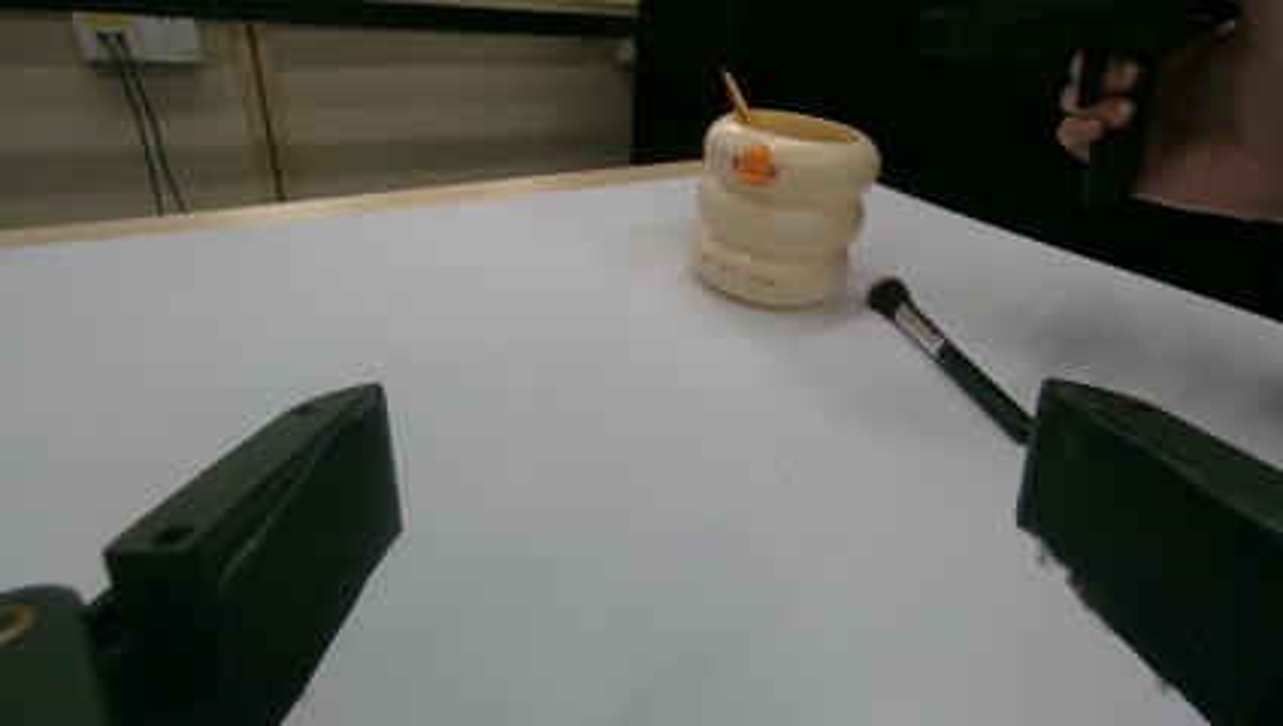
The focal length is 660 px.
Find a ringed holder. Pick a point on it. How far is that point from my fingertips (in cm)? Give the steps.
Where the fingertips would meet: at (697, 407), depth: about 11.4 cm
Ringed holder: at (788, 213), depth: about 36.4 cm
Forward = object depth - fingertip depth = 36.4 - 11.4 = 25.0 cm
Right of the fingertips: about 7.1 cm
Down from the fingertips: about -9.1 cm
Straight-line distance = sqrt(forward^2 + right^2 + down^2) = sqrt(25.0^2 + 7.1^2 + (-9.1)^2) = 27.5 cm
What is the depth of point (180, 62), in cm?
120.9
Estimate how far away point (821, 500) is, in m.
0.257
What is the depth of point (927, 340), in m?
0.369
